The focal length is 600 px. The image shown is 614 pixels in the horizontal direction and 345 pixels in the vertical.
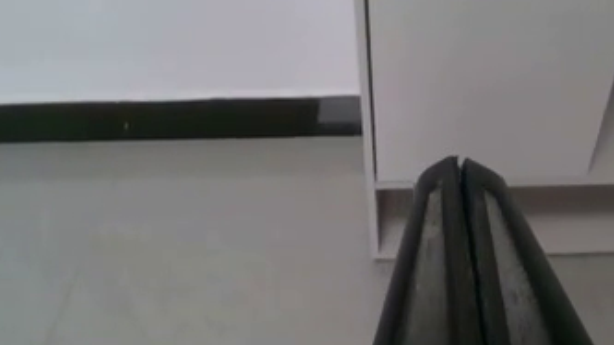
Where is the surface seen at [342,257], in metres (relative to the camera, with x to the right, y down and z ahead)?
(0.045, 0.108, 0.763)

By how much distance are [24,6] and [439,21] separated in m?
0.58

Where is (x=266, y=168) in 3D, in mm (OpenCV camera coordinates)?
(-56, -5, 887)

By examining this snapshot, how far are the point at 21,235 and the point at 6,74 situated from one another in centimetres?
23.2

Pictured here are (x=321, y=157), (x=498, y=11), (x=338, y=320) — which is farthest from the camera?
(x=321, y=157)

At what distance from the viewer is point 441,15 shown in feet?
1.70

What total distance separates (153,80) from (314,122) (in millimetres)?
232

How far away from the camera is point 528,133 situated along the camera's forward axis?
1.960ft

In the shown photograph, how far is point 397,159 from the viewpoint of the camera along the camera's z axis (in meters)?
0.63

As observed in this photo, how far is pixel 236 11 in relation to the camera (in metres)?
0.82

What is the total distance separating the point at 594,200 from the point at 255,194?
46.5cm

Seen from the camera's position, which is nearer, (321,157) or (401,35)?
(401,35)

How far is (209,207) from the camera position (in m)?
0.85

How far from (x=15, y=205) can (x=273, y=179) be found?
0.35m

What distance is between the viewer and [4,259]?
82.6 cm

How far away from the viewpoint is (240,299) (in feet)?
2.41

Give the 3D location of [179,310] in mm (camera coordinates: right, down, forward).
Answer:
(-149, 165, 736)

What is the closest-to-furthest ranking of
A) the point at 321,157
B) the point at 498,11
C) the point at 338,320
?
the point at 498,11
the point at 338,320
the point at 321,157

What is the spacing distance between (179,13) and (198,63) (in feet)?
0.24

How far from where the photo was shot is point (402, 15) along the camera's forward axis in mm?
521

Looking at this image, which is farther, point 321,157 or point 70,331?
point 321,157

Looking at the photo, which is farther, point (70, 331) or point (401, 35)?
point (70, 331)

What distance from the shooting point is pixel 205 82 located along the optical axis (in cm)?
89.7
